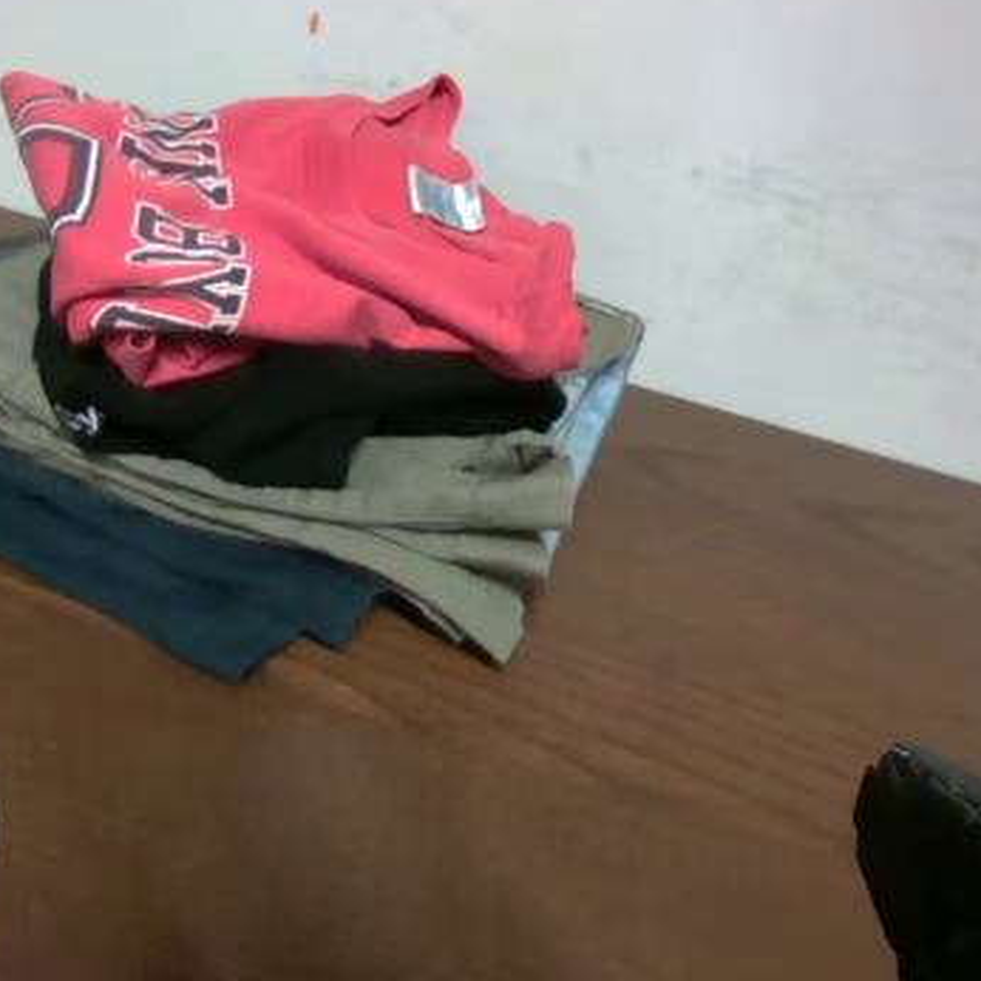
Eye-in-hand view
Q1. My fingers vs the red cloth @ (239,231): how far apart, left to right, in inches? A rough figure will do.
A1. left: 3

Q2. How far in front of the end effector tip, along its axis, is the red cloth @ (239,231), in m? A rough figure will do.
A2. 0.29

